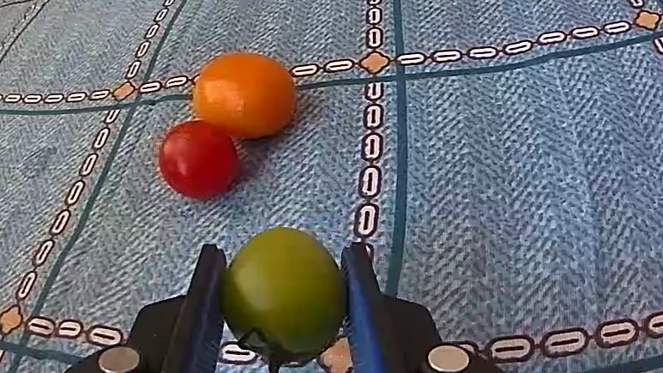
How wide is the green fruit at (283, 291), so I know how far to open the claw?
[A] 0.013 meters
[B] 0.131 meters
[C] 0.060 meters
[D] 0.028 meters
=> D
